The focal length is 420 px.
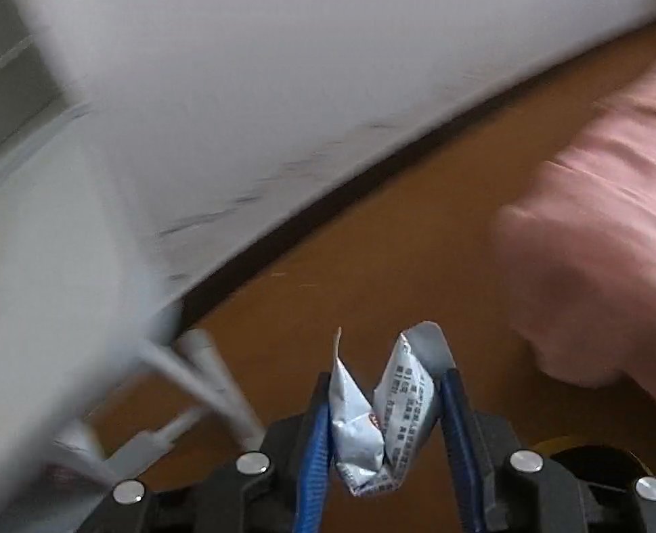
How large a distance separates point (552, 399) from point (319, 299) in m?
0.552

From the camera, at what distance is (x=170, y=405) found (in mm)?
877

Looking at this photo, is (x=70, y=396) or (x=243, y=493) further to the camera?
(x=70, y=396)

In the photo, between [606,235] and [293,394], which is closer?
[606,235]

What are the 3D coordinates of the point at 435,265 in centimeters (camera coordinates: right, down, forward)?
(24.6, -0.3, 93.2)

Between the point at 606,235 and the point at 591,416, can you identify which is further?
the point at 591,416

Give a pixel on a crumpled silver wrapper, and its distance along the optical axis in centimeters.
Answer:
(383,423), 9.6 centimeters

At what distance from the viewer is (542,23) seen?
3.571 ft

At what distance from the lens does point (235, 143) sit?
82.9 centimetres

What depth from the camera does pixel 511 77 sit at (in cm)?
117.4

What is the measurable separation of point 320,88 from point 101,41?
483 mm

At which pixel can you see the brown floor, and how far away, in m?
(387, 247), 0.999 m

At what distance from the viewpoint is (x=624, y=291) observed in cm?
34.8

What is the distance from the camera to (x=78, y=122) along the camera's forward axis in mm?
386

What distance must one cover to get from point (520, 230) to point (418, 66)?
0.697 m

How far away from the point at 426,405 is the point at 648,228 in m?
0.427

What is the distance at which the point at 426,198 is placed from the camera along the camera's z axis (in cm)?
107.2

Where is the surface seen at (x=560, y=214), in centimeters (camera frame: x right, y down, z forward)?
(26.3, -6.3, 42.0)

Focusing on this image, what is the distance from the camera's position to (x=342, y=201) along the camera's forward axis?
107.8cm

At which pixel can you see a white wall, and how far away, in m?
[320, 11], 0.740 m
